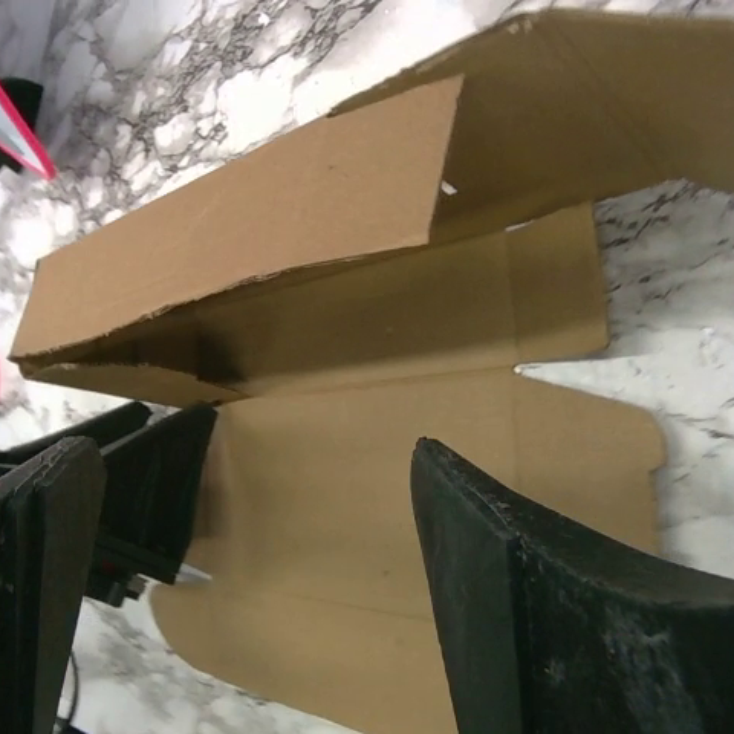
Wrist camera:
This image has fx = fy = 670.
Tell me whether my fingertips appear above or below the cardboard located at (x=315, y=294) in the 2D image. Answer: below
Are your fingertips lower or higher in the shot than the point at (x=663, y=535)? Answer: higher
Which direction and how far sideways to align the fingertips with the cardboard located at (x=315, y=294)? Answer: 2.2 centimetres right
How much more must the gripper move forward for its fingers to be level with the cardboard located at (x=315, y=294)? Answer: 13.3 centimetres
